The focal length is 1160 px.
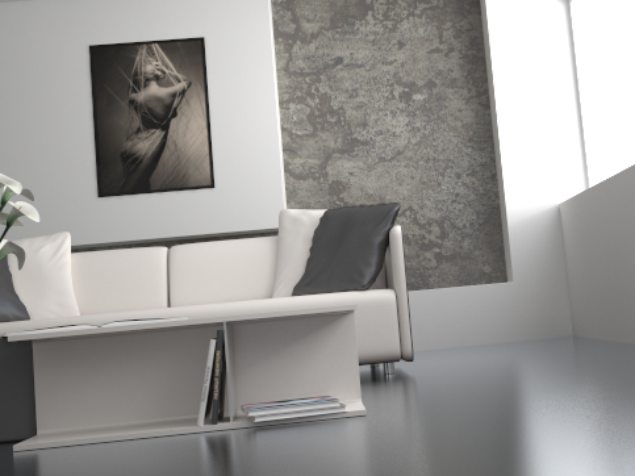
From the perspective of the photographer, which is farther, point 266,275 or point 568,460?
point 266,275

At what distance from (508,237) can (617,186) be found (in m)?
1.78

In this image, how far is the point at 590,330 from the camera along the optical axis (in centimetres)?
686

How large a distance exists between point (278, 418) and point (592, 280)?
12.5ft

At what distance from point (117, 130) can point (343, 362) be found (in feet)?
14.5

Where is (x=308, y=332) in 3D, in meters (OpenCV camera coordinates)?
(-0.03, 0.29, 3.61)

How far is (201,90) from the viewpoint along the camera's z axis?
25.2 ft

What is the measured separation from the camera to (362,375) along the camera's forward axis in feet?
17.5

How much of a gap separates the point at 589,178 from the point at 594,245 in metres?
1.08

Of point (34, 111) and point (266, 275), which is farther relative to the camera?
point (34, 111)

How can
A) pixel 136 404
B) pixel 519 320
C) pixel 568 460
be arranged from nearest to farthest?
pixel 568 460
pixel 136 404
pixel 519 320

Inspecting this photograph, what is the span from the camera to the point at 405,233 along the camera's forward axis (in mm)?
7848

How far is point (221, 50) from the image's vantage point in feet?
25.2

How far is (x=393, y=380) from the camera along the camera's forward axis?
4.74 metres

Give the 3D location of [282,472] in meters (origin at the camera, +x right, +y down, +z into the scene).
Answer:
(-0.07, 0.45, 2.29)

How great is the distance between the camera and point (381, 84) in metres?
7.91

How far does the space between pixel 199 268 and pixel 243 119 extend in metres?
2.09

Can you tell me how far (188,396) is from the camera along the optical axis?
11.8ft

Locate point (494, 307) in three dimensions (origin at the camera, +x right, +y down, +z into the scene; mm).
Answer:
(1158, 451, 7515)

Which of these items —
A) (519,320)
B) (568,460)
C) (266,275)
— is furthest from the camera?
(519,320)

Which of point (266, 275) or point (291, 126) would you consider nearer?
point (266, 275)

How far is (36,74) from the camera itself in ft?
25.3

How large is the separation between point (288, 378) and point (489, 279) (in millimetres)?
4388
